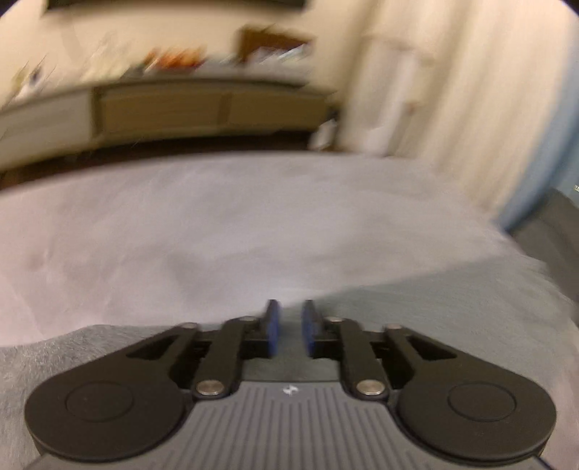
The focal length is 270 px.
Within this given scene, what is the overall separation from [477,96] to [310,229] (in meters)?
1.686

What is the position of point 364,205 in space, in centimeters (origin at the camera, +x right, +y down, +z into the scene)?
(10.4, -6.3, 38.6)

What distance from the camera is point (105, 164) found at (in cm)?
106.2

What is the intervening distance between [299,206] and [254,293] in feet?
0.491

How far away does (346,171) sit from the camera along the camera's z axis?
454 mm

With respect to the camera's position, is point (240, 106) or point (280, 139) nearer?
point (240, 106)

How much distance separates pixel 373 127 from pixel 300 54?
684 millimetres

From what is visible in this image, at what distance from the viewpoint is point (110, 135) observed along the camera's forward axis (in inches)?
37.29

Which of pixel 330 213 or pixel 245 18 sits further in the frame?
pixel 245 18

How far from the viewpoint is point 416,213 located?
1.359ft

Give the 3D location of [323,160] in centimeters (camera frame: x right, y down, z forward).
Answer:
(5.4, -15.6, 46.6)

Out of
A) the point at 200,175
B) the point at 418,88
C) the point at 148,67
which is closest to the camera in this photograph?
the point at 200,175

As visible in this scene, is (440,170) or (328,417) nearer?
(328,417)

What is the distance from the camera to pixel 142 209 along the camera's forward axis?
273 mm

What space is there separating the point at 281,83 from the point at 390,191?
3.426ft

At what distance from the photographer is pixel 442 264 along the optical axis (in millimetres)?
327

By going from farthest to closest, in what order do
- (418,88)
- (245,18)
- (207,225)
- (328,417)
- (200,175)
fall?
(418,88) > (245,18) > (200,175) > (207,225) > (328,417)

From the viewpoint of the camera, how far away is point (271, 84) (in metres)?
1.155

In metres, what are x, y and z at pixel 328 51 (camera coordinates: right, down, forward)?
(0.238, -1.319, 1.463)

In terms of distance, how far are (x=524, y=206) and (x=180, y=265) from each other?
6.068 ft

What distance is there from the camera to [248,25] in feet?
3.787

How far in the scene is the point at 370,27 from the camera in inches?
50.81

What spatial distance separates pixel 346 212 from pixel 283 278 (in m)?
0.154
